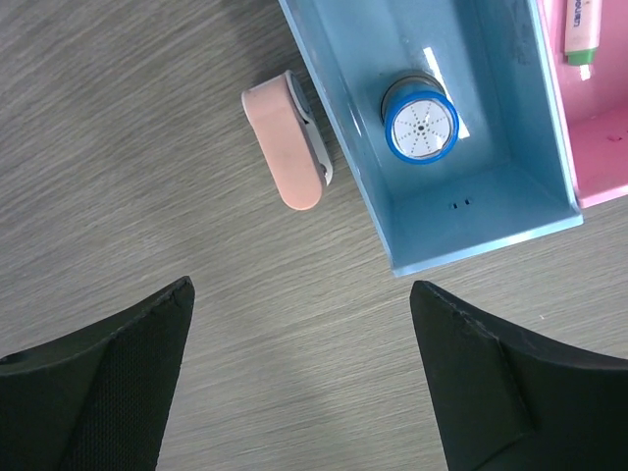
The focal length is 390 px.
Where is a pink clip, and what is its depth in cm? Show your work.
Pixel: (287, 147)
Edge pixels: (265, 81), (316, 202)
Size in pixels = √((316 − 265)² + (202 − 81)²) = 131 px
Real size ≈ 6.3 cm
Depth = focal length × real size ÷ size in pixels = 390 × 6.3 ÷ 131 = 18.8 cm
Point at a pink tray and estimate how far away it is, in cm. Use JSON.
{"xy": [599, 147], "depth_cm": 17.0}
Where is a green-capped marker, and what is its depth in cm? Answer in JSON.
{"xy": [581, 29], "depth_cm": 17.1}
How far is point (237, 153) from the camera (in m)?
0.226
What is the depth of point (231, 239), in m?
0.252
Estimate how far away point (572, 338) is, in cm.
26.0
